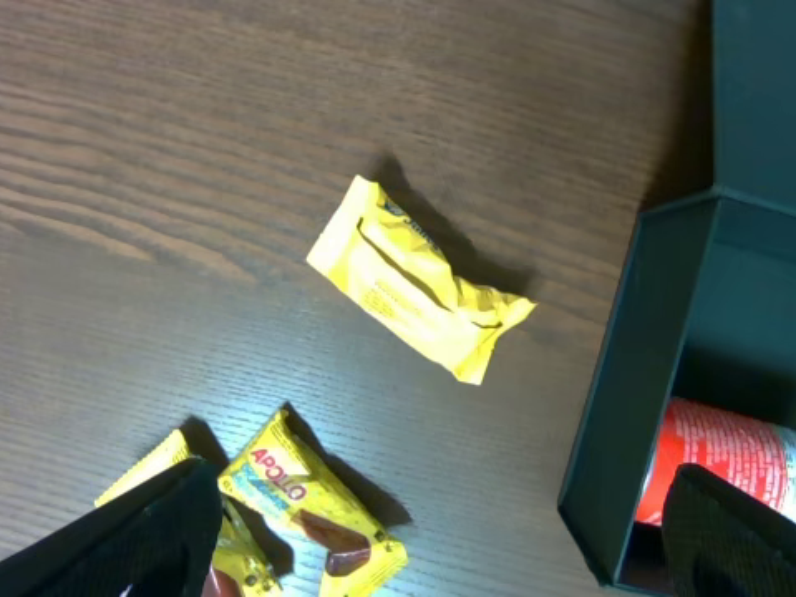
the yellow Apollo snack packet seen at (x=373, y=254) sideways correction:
Left: 3.2 cm
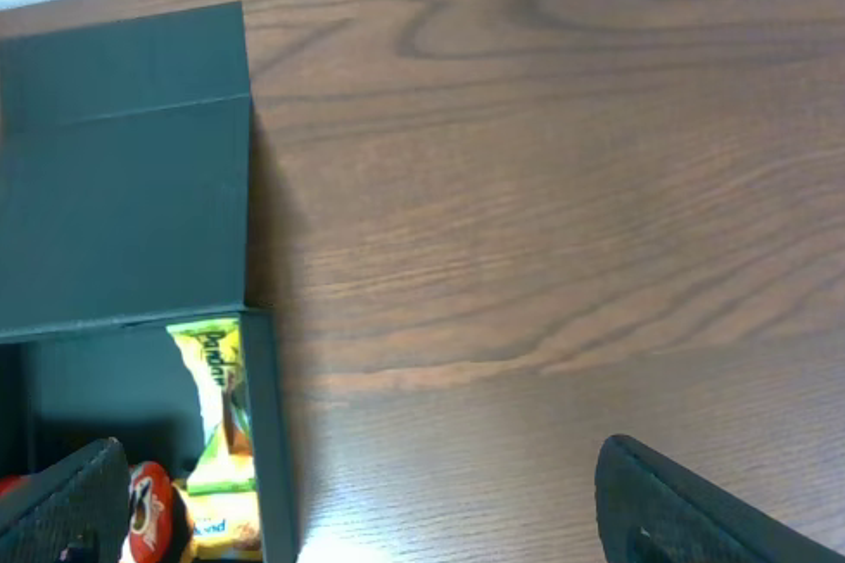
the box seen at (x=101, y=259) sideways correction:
Left: 16.6 cm
